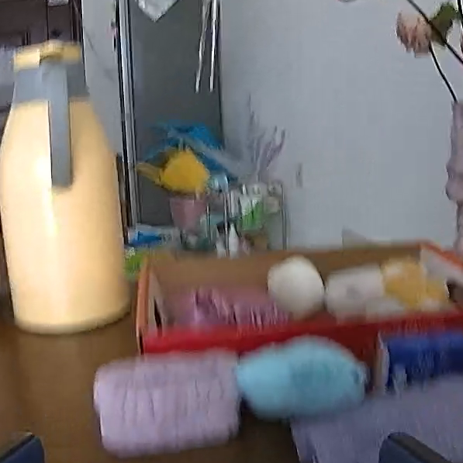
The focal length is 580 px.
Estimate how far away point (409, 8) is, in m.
1.22
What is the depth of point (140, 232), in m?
3.17
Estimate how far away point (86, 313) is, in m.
0.62
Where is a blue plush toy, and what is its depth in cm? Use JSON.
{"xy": [296, 378], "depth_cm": 36.5}
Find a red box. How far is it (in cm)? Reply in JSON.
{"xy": [167, 273], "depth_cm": 63.5}
